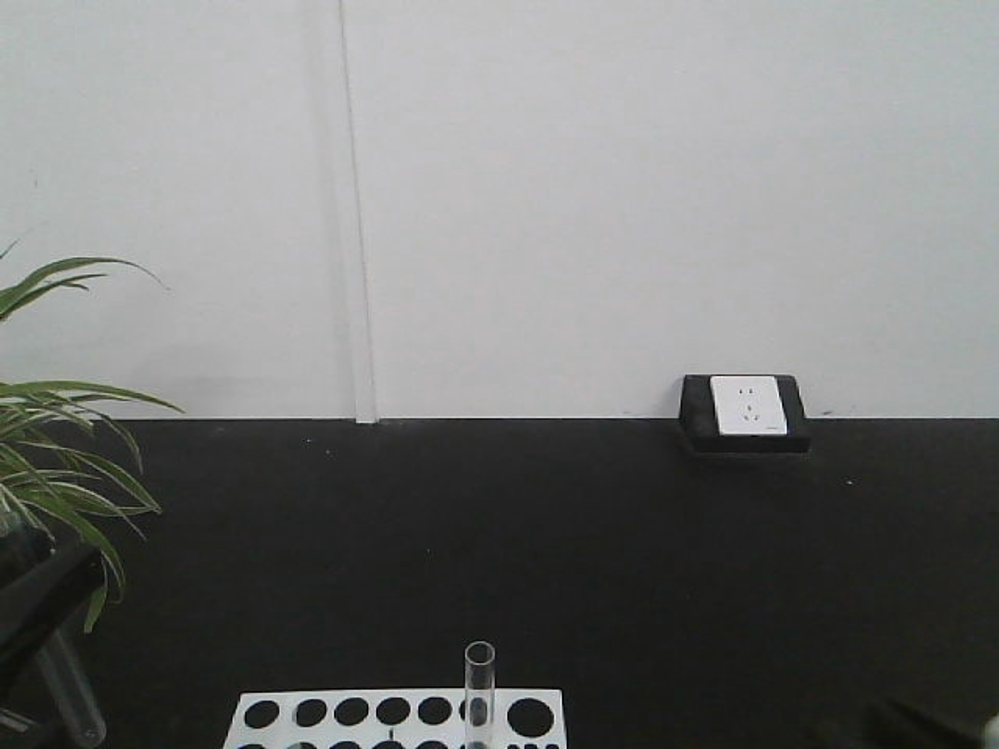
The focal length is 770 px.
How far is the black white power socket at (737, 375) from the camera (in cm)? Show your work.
Opposite edges: (681, 375), (793, 375)
Physical span ≈ 15.7 cm
Span in the image = 793 - 681 = 112 px
Depth = focal length · physical span / span in the image = 770 · 15.7 / 112 = 107.9 cm
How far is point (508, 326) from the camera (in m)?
1.011
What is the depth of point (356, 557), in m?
0.817
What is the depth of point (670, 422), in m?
1.052
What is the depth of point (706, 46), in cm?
87.3
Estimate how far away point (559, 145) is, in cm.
91.6
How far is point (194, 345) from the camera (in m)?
1.036
